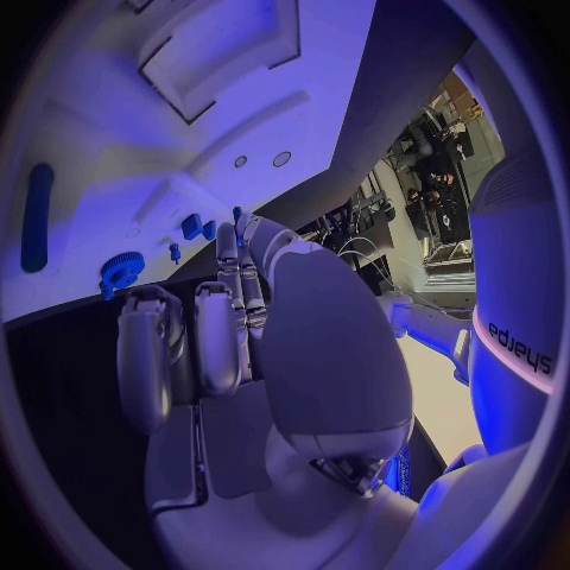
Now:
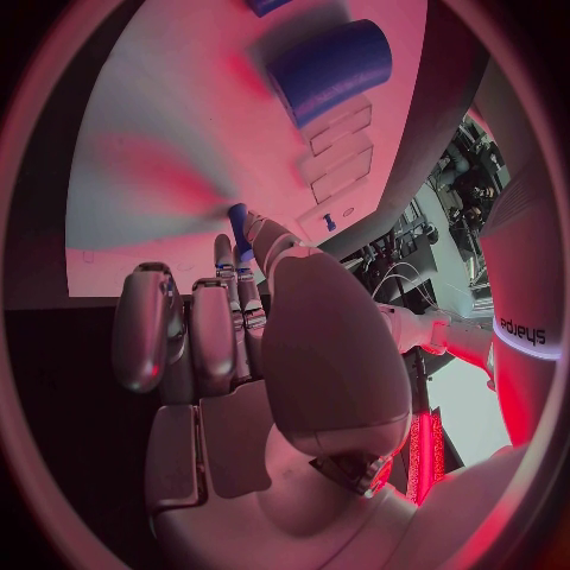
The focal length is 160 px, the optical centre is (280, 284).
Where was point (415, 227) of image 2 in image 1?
[372, 203]
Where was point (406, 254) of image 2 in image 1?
[363, 229]
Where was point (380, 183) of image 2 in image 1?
[336, 121]
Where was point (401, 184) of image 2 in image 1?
[366, 137]
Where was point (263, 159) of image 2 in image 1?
out of view
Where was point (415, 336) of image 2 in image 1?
hidden
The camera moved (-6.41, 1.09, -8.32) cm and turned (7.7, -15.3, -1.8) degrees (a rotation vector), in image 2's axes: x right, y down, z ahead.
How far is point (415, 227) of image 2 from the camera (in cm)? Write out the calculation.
In image 1: (372, 203)
Lens distortion: too large to triangulate
Depth by eye ~ 117.0 cm
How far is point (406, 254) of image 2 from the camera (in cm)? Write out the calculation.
In image 1: (363, 229)
Lens distortion: too large to triangulate
Depth by eye ~ 126.1 cm
